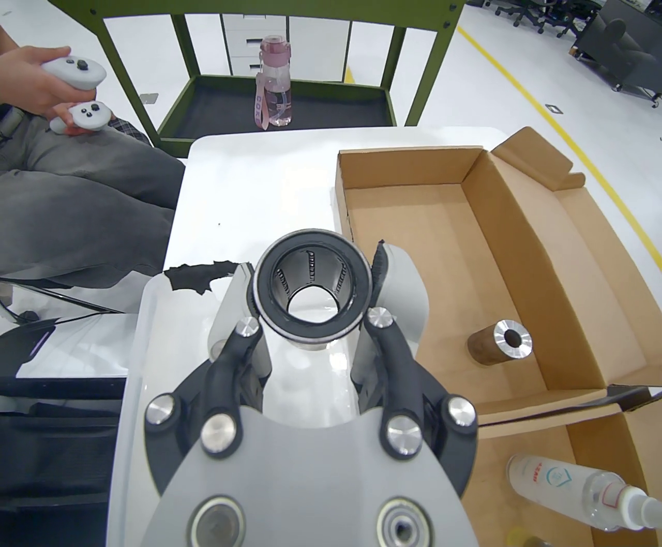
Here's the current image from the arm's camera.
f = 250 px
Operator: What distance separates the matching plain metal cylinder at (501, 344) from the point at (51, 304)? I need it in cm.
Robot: approximately 125.6 cm
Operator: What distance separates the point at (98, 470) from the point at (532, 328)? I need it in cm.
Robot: approximately 79.3 cm
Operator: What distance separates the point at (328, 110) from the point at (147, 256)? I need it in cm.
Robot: approximately 68.0 cm
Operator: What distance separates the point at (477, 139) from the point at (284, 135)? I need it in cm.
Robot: approximately 36.5 cm
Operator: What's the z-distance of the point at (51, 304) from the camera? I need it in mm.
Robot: approximately 801 mm
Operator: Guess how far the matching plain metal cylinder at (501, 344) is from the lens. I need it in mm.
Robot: approximately 229 mm
